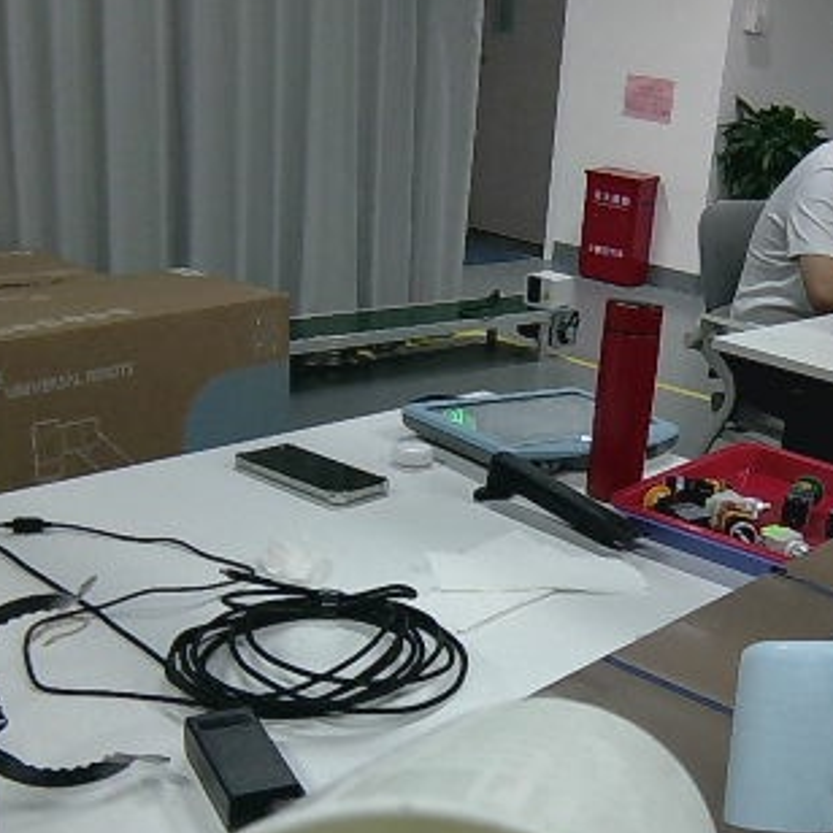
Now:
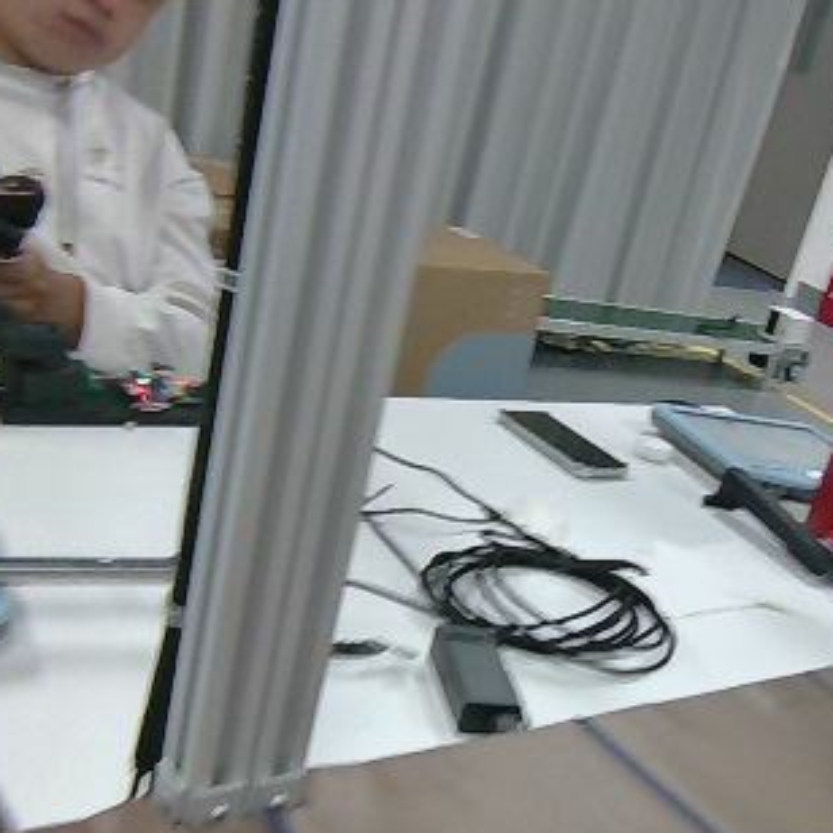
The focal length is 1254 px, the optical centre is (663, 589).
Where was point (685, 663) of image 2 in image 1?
[482, 679]
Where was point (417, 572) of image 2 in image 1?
[162, 660]
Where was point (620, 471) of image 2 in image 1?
[380, 487]
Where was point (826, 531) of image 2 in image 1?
[608, 495]
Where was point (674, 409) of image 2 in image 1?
[428, 406]
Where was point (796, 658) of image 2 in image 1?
[602, 639]
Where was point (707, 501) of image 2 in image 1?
[478, 496]
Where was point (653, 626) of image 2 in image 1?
[437, 648]
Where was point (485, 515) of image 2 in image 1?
[230, 575]
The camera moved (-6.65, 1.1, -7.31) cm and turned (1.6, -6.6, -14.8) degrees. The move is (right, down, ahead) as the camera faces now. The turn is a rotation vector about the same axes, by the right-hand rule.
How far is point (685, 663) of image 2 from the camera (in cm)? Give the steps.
Same point in image 1: (482, 679)
Lens distortion: small
With the camera's turn undone = (482, 679) rotated by (-1.6, 6.6, 14.8) degrees = (605, 682)
Parallax in x = 605 − 685 = -80 px
Pixels from centre = 605 − 663 = -58 px
Depth = (focal length × move right − pixels from centre × move ahead) / parallax = (1254 × (-6.65) − (-58) × (-7.31)) / (-80) = (-8339.1 − 423.98) / (-80) = -8763.08 / (-80) = 109.5 cm
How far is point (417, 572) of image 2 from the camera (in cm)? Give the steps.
Same point in image 1: (162, 660)
Lens distortion: small
With the camera's turn undone = (162, 660) rotated by (-1.6, 6.6, 14.8) degrees = (315, 584)
Parallax in x = 315 − 417 = -102 px
Pixels from centre = 315 − 663 = -348 px
Depth = (focal length × move right − pixels from centre × move ahead) / parallax = (1254 × (-6.65) − (-348) × (-7.31)) / (-102) = (-8339.1 − 2543.88) / (-102) = -10882.98 / (-102) = 106.7 cm
